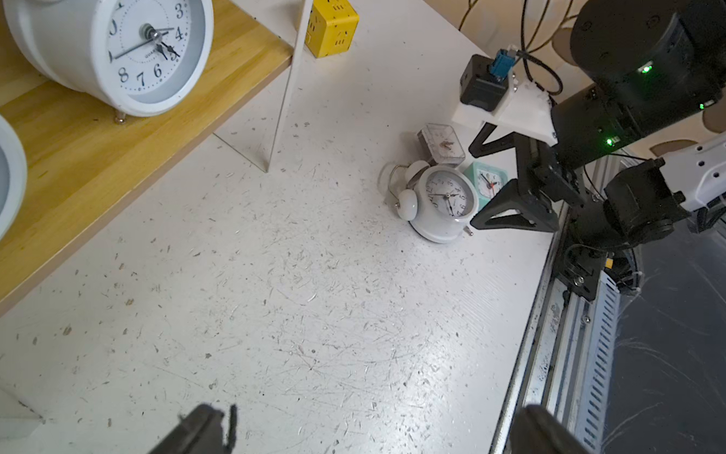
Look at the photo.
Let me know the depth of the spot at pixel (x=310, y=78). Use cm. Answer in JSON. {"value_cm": 50.2}
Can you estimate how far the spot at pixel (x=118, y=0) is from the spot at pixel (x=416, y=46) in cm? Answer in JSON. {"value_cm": 53.9}
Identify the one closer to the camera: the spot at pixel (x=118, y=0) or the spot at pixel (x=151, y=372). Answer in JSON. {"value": "spot at pixel (x=118, y=0)"}
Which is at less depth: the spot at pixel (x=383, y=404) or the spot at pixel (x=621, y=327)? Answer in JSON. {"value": "spot at pixel (x=383, y=404)"}
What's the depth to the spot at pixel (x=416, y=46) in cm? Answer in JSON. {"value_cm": 61.8}
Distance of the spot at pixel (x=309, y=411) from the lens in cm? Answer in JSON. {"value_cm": 33.4}
